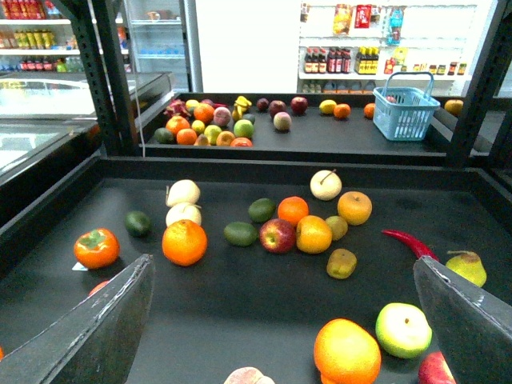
how to center the jaws on the large orange fruit at (346,352)? left or right, up or down, how much
In centimetres, please. Return JSON. Positive means left and up. -> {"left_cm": -11.9, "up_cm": -34.9}
What's the approach distance from the fingertips to the large orange fruit at (346,352) in centimetres? Return JSON. -> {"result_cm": 20.3}
